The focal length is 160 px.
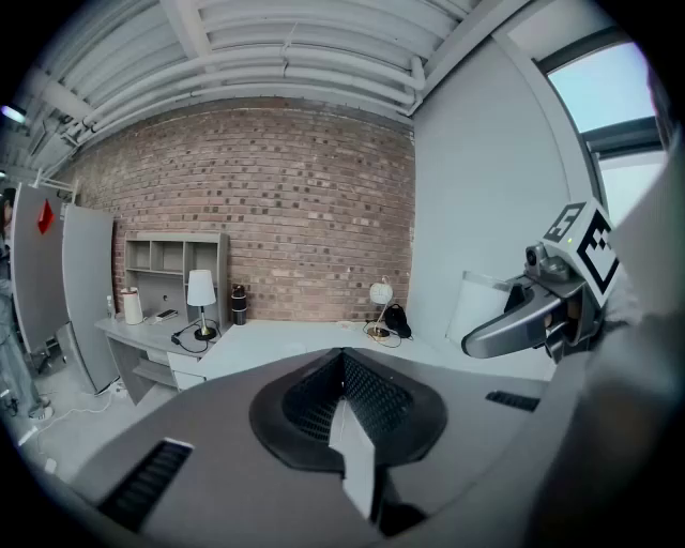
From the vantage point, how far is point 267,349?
721 mm

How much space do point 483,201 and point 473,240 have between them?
215mm

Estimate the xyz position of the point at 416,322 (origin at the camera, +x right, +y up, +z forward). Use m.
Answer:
(0.578, -0.388, 1.150)

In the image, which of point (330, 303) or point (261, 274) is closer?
point (261, 274)

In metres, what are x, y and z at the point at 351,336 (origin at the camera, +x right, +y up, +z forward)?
(0.062, -0.402, 0.969)

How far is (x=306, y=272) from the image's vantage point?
1089 millimetres

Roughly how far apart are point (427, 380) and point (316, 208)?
1131 millimetres

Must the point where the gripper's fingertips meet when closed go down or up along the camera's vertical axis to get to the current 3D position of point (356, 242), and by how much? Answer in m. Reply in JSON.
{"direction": "up", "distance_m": 0.270}

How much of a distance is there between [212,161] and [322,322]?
1441mm

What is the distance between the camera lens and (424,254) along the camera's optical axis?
3.714 feet

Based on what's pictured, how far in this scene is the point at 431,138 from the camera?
0.963m

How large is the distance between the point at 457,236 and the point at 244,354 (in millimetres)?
1309

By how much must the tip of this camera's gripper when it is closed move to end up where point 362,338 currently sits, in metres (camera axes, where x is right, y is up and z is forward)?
(0.119, -0.356, 0.841)

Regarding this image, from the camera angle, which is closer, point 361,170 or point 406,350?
point 406,350

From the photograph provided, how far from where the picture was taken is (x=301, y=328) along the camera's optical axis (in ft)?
3.340

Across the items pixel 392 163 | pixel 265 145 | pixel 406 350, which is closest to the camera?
pixel 406 350

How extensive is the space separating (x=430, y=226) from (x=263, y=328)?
1338 mm

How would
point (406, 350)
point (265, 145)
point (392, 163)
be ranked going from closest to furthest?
1. point (406, 350)
2. point (265, 145)
3. point (392, 163)

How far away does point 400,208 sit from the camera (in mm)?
1201

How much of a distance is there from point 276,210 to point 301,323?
79.4cm

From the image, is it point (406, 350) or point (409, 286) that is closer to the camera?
point (406, 350)

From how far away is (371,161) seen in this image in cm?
110.5

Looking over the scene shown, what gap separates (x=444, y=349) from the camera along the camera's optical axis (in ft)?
2.802

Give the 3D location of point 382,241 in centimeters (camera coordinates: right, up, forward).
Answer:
(31.0, 23.7, 119.3)

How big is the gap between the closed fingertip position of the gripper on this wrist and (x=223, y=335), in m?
0.970

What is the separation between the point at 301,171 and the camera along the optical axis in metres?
1.002

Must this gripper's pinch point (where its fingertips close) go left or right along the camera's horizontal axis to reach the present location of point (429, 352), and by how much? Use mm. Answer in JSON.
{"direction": "right", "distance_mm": 503}
